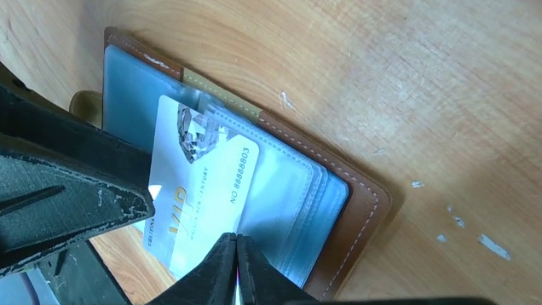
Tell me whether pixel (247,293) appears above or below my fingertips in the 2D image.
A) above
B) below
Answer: B
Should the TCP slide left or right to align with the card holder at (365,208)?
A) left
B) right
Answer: B
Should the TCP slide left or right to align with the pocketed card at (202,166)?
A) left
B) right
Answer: A
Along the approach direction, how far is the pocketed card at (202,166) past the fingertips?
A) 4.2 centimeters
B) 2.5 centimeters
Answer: B
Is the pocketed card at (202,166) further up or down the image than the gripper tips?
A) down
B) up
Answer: B
